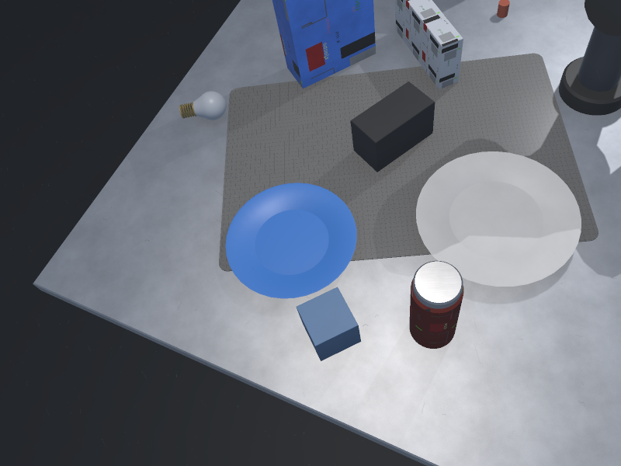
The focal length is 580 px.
(1) What is the distance between the camera and the box near <430, 39>? (in mm)
Solution: 977 mm
(2) Can you tell how far the cap near <503, 8> is from the camera? (in mm)
Solution: 1079 mm
(3) Please give distance of the block near <329, 323> from the plate near <498, 218>. (in mm)
Solution: 315 mm
(4) Which is nearer to the camera, would you say: the surface at <594, 58> or the block near <329, 323>?
Solution: The block near <329, 323>
(5) How much farther than the plate near <498, 218> is the surface at <572, 35> from the camera? (in mm)
Solution: 174 mm
(6) what depth is the surface at <348, 195> at
(in mm)
Solution: 940 mm
(7) Quick one: depth of the surface at <466, 175>? (in mm)
Solution: 917 mm
(8) how far is it the surface at <572, 35> to the cap near <503, 8>
(in mm)
Solution: 133 mm
